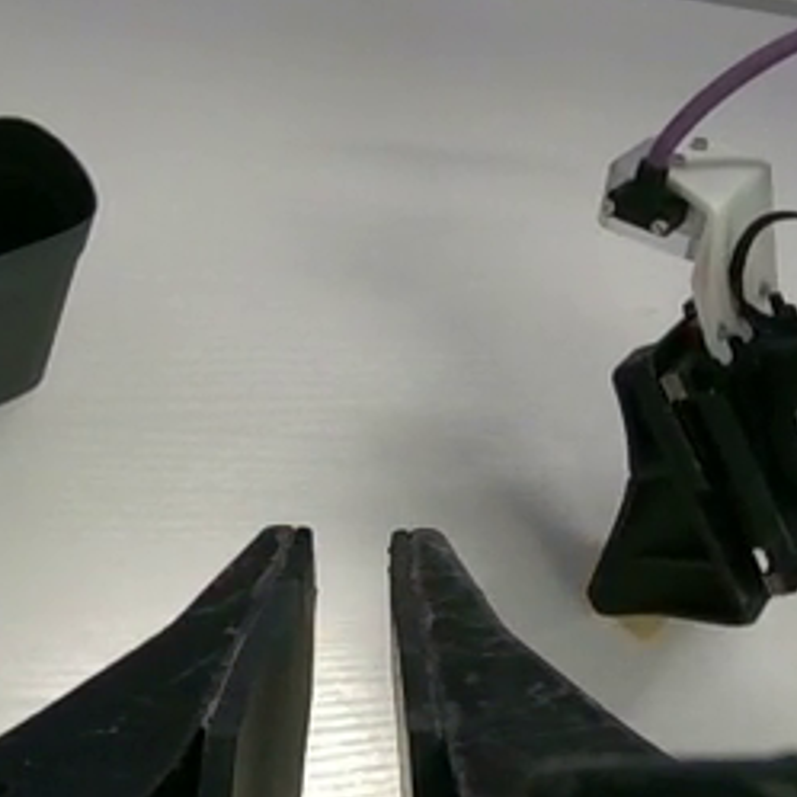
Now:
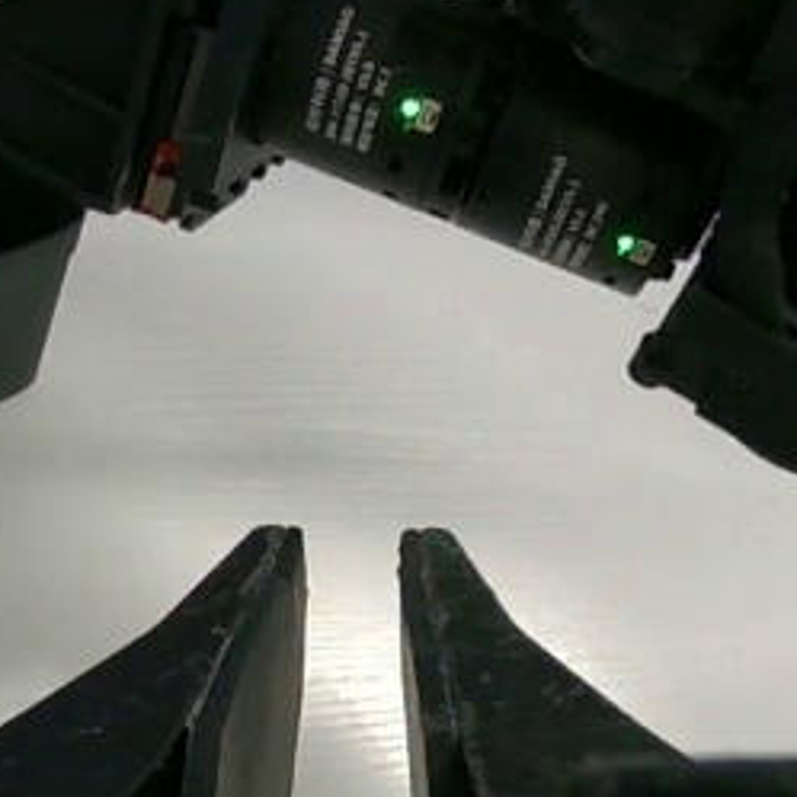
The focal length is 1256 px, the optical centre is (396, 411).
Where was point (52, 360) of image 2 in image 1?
[60, 360]
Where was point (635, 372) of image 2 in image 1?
moved
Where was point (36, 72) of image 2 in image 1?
moved
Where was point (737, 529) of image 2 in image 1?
hidden
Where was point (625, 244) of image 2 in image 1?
moved
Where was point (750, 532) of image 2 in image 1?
hidden
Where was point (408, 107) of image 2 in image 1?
moved
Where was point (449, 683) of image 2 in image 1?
on the gripper
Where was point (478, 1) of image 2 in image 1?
moved
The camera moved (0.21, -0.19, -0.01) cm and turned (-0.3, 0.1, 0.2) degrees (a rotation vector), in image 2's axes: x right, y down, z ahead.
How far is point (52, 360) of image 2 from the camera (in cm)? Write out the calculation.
Match in image 1: (60, 360)
Lens distortion: small
Corrected for the turn = (60, 360) rotated by (0.3, -0.1, -0.2) degrees = (57, 355)
Parallax in x = 57 - 52 = 5 px, too small to triangulate
Estimated depth ~ 47.1 cm
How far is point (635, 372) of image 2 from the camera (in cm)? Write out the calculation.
Match in image 1: it moved, so can't triangulate
Estimated depth ~ 29.0 cm
